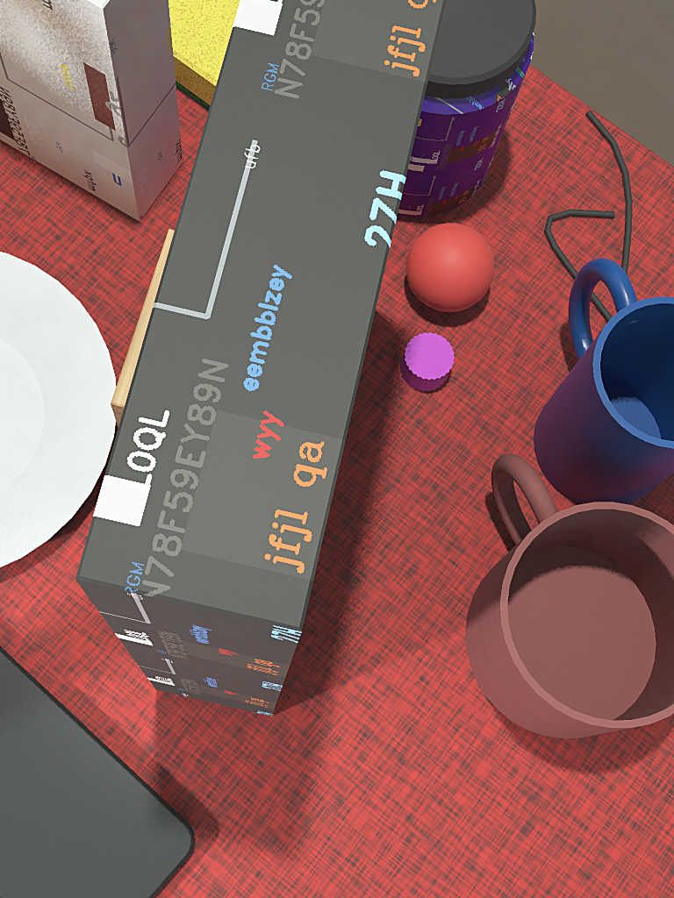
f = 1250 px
Operator: Estimate how far from the lens the cap at x=426, y=361 is. Answer in cm. Answer in a sentence.
Robot: The z-distance from the camera to the cap at x=426, y=361 is 59.7 cm.
Operator: What's the difference between how far the ball at x=449, y=267 is and how far the spot at x=119, y=57 is from the camera? Answer in cm. Answer in a sentence.
Robot: Relative to the spot at x=119, y=57, the ball at x=449, y=267 is further back by 9.2 cm.
Operator: How far from the camera would you say the box at x=258, y=345 is? Answer in cm. Answer in a sentence.
Robot: The distance between the lens and the box at x=258, y=345 is 30.5 cm.
